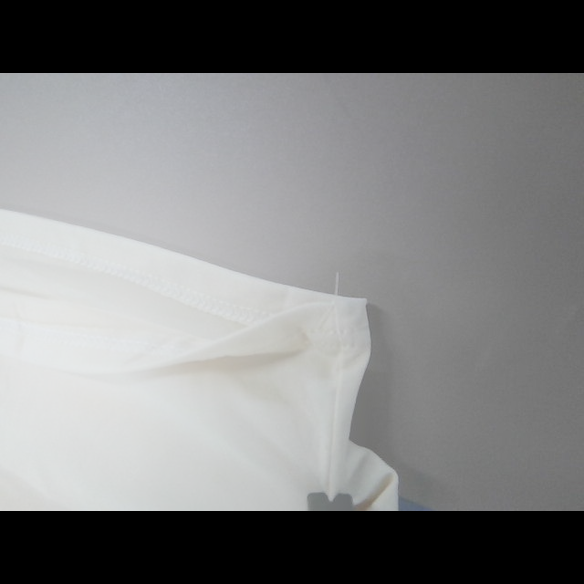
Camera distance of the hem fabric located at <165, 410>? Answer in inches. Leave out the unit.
7.8
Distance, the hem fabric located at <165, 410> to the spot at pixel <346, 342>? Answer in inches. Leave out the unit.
3.6
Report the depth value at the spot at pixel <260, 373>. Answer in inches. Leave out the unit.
7.4
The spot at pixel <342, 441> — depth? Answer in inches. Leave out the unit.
6.4
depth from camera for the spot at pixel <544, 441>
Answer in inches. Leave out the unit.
6.5
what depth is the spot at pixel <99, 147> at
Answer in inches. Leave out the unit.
8.3
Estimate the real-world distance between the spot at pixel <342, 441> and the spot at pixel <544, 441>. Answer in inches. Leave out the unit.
3.1
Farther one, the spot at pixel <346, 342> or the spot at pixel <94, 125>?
spot at pixel <94, 125>
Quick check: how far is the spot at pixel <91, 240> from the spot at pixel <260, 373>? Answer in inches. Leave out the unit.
4.2
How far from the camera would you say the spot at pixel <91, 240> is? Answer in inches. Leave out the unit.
8.2
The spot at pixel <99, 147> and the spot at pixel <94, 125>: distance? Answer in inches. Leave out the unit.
0.4
